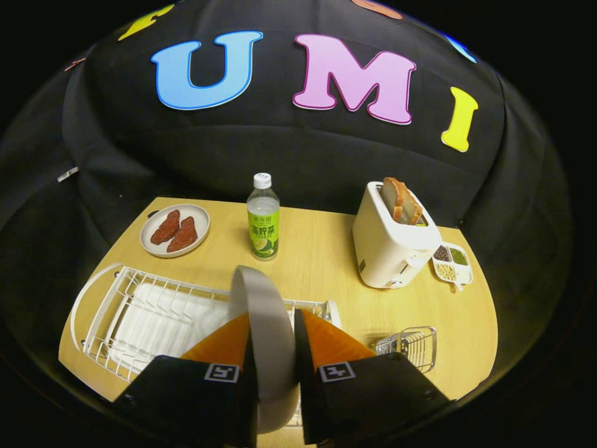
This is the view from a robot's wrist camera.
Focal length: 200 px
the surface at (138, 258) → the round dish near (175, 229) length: 128 millimetres
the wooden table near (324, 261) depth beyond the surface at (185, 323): 175 millimetres
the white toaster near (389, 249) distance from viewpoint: 318 millimetres
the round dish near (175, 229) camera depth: 430 millimetres
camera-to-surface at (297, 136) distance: 489 millimetres
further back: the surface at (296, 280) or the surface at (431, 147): the surface at (431, 147)
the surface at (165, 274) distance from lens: 351 millimetres
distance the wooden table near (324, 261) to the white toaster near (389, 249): 165 millimetres
